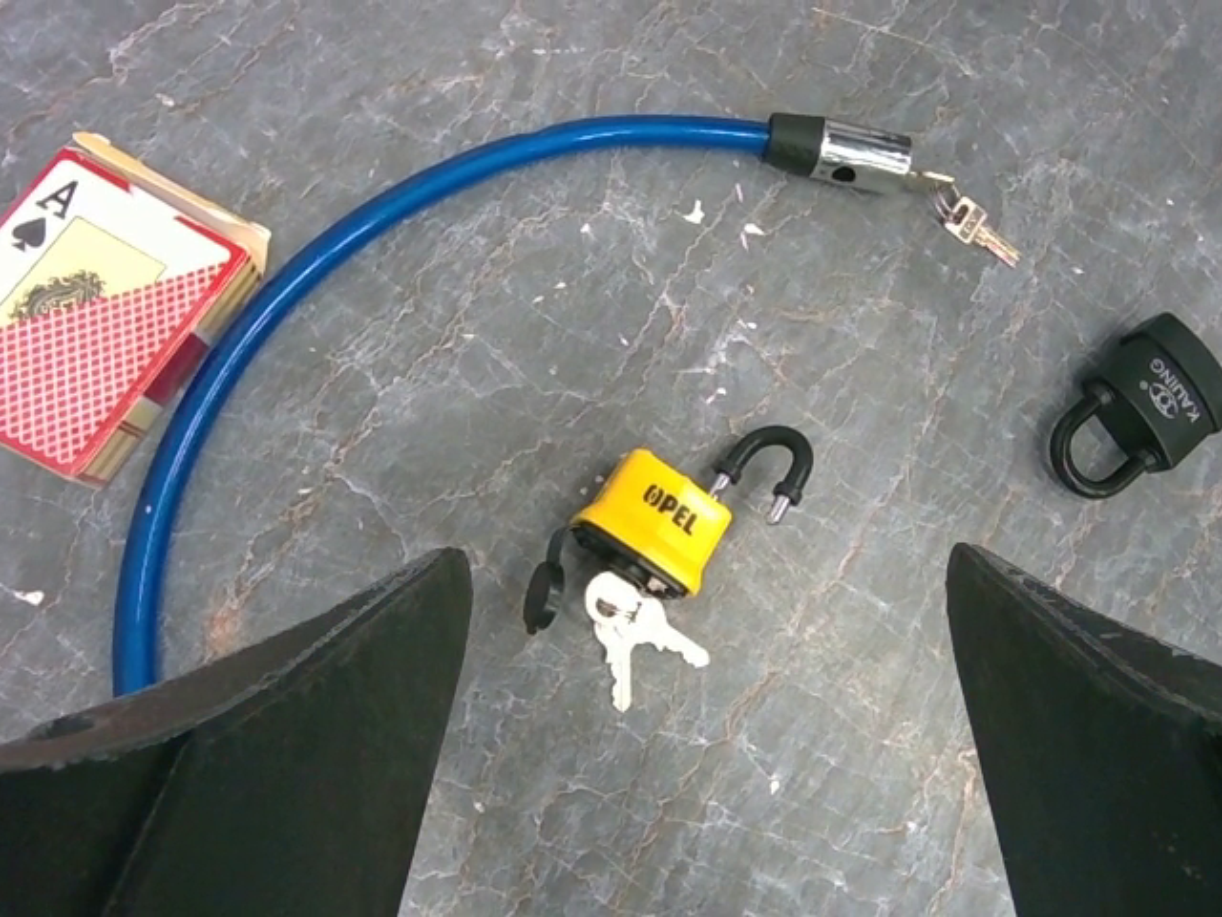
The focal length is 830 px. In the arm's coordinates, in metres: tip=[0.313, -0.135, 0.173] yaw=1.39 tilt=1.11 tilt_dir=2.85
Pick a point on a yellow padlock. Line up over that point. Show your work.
Yellow padlock: pixel (653, 518)
Spot straight below the gripper: (620, 601)
Gap right in the image ≈ 0.010 m
Gap up in the image ≈ 0.027 m
Image right, in the arm's axes = (cos(yaw), sin(yaw)) = (cos(1.39), sin(1.39)) = (0.180, 0.984)
Image up, in the arm's axes = (-sin(yaw), cos(yaw)) = (-0.984, 0.180)
Move = gap right * image right + gap up * image up = 0.010 * (0.180, 0.984) + 0.027 * (-0.984, 0.180) = (-0.025, 0.015) m
Goal = tip + move = (0.313, -0.135) + (-0.025, 0.015) = (0.288, -0.120) m
Length of the move = sqrt((-0.025)^2 + 0.015^2) = 0.029 m
Lined up already (within 0.02 m)? 0.029 >= 0.02, so no
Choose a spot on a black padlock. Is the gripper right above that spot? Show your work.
Black padlock: pixel (1144, 402)
Spot straight below the gripper: (620, 601)
Gap right in the image ≈ 0.222 m
Gap up in the image ≈ 0.084 m
Image right, in the arm's axes = (cos(yaw), sin(yaw)) = (cos(1.39), sin(1.39)) = (0.180, 0.984)
Image up, in the arm's axes = (-sin(yaw), cos(yaw)) = (-0.984, 0.180)
Move = gap right * image right + gap up * image up = 0.222 * (0.180, 0.984) + 0.084 * (-0.984, 0.180) = (-0.043, 0.234) m
Goal = tip + move = (0.313, -0.135) + (-0.043, 0.234) = (0.270, 0.099) m
Length of the move = sqrt((-0.043)^2 + 0.234^2) = 0.238 m
Lined up (within 0.02 m)? 0.238 >= 0.02, so no
